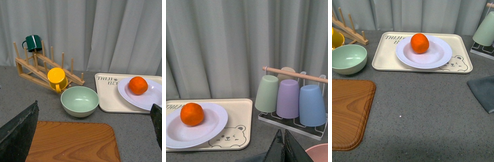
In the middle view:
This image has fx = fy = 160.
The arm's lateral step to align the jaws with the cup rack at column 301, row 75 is 4 inches to the right.
